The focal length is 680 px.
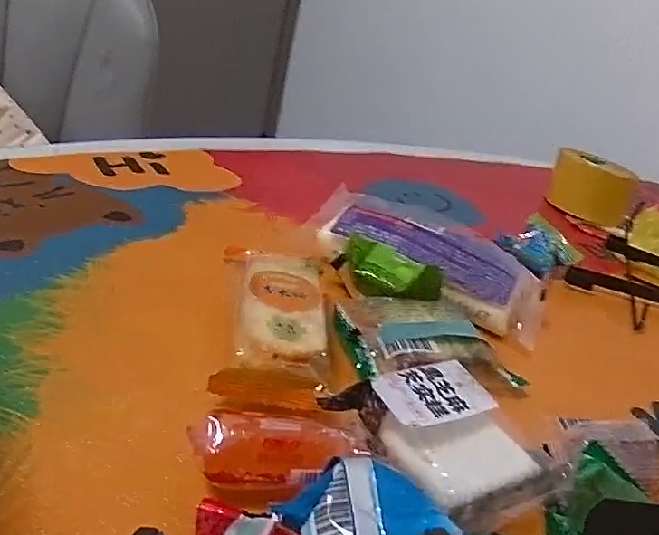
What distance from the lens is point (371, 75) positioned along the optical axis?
5.457 ft

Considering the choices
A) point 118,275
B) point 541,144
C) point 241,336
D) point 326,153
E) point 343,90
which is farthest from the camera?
point 343,90

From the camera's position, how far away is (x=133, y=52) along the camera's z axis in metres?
0.905

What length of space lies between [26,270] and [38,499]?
6.21 inches

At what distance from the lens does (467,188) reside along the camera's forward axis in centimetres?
57.8

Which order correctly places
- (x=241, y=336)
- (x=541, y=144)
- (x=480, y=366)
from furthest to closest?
(x=541, y=144) → (x=480, y=366) → (x=241, y=336)

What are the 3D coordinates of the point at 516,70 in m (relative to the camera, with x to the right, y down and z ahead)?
(0.351, -0.382, 1.212)

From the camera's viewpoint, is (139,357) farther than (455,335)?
No

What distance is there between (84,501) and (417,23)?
57.16 inches

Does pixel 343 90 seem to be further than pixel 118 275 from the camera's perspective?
Yes

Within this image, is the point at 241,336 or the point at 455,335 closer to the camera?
the point at 241,336

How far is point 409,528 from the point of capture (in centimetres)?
18.1

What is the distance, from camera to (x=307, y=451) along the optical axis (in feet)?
0.695

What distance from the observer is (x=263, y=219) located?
429 millimetres

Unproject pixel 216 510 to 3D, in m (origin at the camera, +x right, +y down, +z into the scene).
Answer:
(-0.035, 0.075, 0.200)

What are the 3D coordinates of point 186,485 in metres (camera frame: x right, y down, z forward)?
(-0.049, 0.074, 0.219)

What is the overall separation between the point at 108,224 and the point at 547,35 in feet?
3.285

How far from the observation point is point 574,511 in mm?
208

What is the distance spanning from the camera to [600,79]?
1.039 m

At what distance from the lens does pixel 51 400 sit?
0.242 meters

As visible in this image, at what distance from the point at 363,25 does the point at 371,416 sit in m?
1.595

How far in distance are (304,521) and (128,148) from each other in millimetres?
387

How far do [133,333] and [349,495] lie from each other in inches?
5.72
